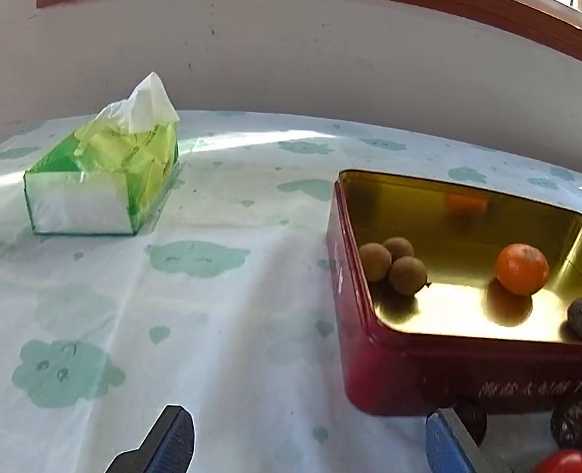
Estimate depth: the point at [250, 277].
258mm.

Depth-wise, which is further back, the point at [365, 64] or the point at [128, 407]?
The point at [365, 64].

Which of the point at [185, 211] and the point at [371, 395] is at the greater distance from the camera?
The point at [185, 211].

